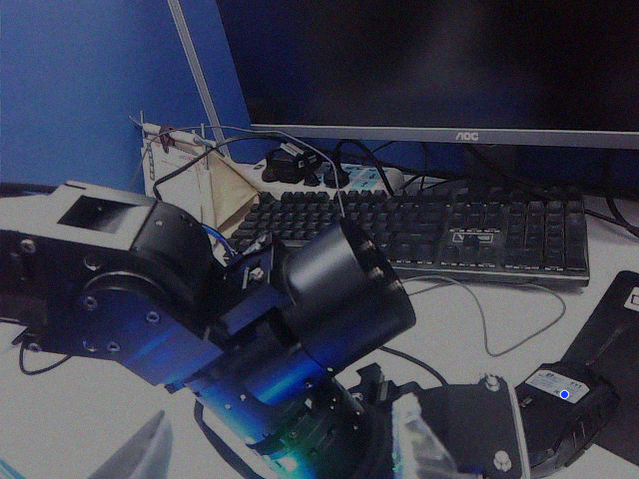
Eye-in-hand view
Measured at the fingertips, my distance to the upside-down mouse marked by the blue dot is 30cm.
